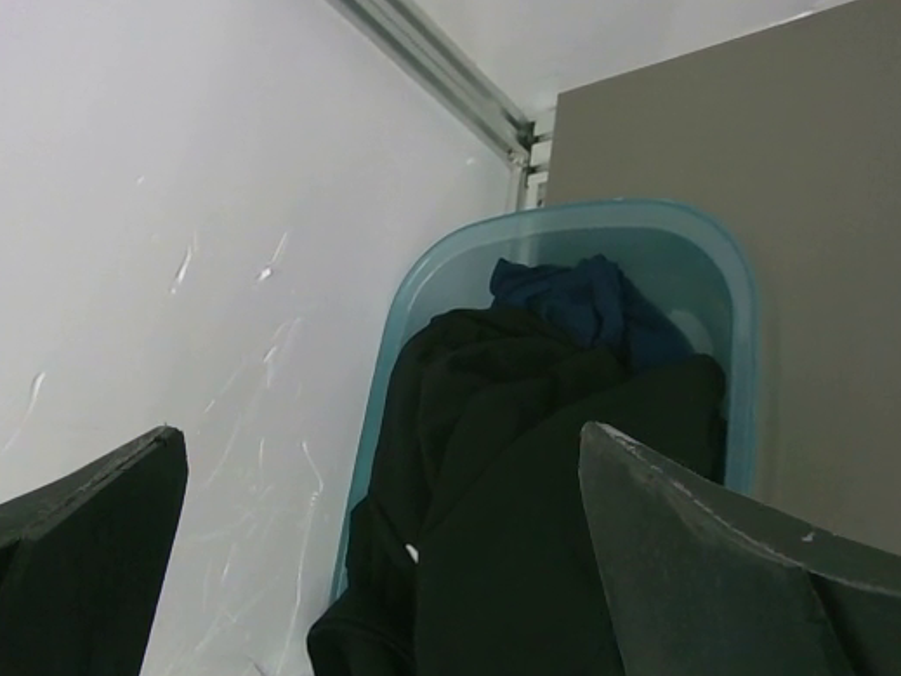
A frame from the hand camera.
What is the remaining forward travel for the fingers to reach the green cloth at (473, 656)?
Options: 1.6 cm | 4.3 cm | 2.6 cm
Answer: 2.6 cm
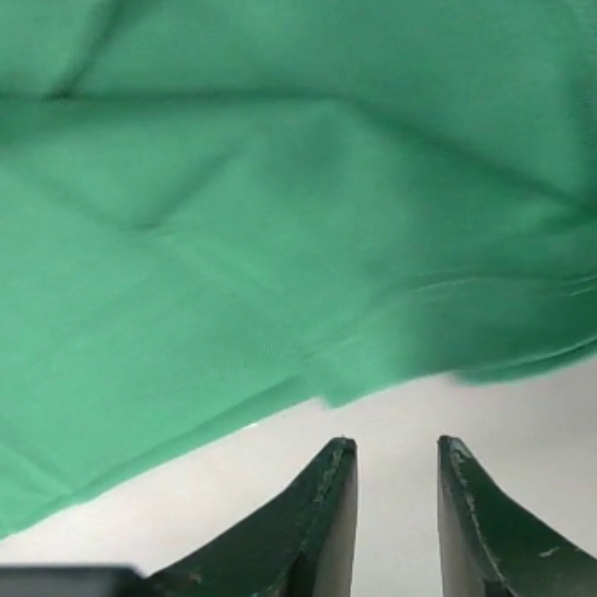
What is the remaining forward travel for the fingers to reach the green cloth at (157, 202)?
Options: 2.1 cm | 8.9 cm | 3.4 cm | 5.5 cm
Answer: 8.9 cm
